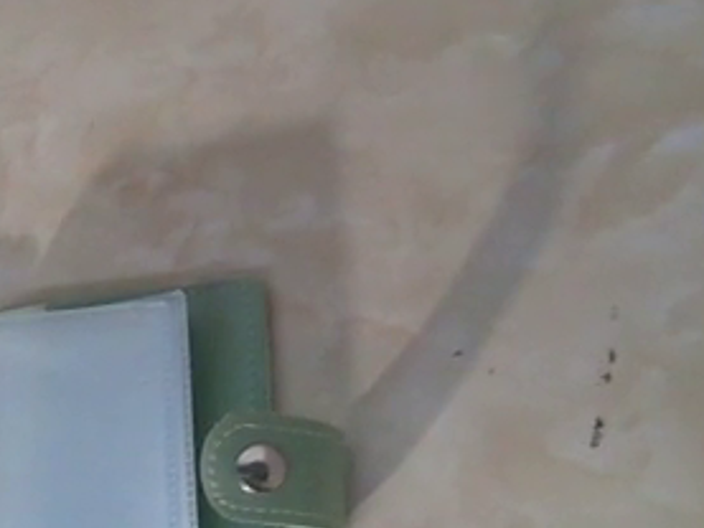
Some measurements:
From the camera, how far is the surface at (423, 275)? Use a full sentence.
The camera is separated from the surface at (423, 275) by 9.1 inches.

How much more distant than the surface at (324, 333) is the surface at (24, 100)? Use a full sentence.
In this image, the surface at (24, 100) is behind the surface at (324, 333) by roughly 1.5 inches.

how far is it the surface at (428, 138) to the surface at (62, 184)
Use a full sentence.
From the surface at (428, 138) to the surface at (62, 184) it is 3.9 inches.

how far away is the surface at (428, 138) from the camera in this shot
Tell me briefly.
The camera depth at the surface at (428, 138) is 9.3 inches.

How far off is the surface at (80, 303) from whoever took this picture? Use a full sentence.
Relative to the camera, the surface at (80, 303) sits at a depth of 10.0 inches.

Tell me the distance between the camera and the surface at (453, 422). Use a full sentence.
Along the camera's viewing axis, the surface at (453, 422) is 8.7 inches out.

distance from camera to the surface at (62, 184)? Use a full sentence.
As far as I can tell, the surface at (62, 184) is 10.4 inches from the camera.

